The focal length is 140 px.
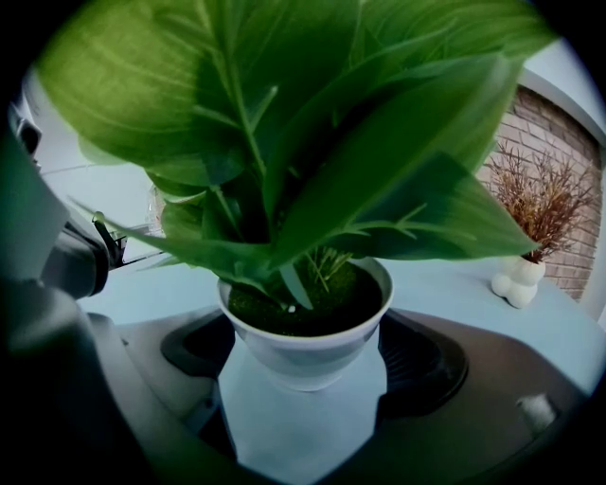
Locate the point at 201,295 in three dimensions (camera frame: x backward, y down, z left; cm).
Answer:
(-20.7, 9.5, 17.9)

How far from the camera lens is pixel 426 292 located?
7.24 inches

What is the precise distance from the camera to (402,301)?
17.5cm

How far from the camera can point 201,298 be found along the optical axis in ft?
0.643

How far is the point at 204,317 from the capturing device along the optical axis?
2.88 inches

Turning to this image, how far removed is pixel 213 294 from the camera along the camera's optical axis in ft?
0.694

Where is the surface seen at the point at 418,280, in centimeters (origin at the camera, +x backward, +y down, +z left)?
(-21.9, 7.5, -20.9)

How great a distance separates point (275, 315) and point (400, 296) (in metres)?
0.194

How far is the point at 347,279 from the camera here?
0.342 ft

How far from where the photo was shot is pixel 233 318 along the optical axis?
0.226 feet

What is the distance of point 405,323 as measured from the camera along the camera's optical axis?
0.066 m

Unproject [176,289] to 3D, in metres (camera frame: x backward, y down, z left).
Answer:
(-0.215, 0.096, 0.249)

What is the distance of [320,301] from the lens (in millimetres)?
100
